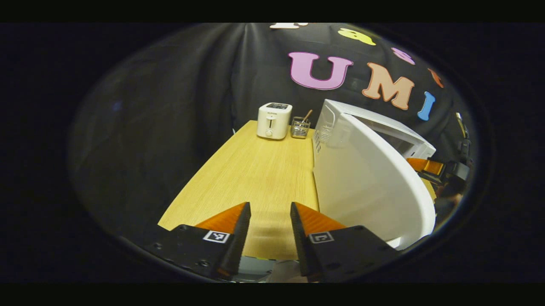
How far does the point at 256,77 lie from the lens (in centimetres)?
60.6

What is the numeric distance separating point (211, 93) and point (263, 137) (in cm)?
37.0

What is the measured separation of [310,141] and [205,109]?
531 millimetres

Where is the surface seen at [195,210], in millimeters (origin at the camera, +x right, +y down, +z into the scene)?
(-175, 142, 247)

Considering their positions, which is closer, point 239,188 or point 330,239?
point 330,239

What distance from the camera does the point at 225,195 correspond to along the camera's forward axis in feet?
0.989

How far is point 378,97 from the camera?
18.68 inches

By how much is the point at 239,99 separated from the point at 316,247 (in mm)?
776

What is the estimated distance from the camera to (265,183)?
35.4cm

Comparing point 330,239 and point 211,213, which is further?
point 211,213

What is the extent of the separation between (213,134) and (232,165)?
39.3 cm

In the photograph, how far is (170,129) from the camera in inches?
16.12

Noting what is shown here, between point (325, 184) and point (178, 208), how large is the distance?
354mm

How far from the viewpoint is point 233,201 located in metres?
0.291

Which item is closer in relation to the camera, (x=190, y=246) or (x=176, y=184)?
(x=190, y=246)

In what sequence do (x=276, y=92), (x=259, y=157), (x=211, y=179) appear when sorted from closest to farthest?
(x=211, y=179)
(x=259, y=157)
(x=276, y=92)

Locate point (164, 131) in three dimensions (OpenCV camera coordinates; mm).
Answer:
(-404, -103, 384)

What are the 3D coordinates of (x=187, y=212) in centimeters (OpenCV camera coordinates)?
(-19.2, 14.7, 23.7)

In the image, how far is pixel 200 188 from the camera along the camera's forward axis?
11.96 inches

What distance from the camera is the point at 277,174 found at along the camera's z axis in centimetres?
38.9

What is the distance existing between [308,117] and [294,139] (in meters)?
0.190

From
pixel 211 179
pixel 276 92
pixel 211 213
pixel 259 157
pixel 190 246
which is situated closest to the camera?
pixel 190 246

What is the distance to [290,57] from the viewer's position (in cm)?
50.8
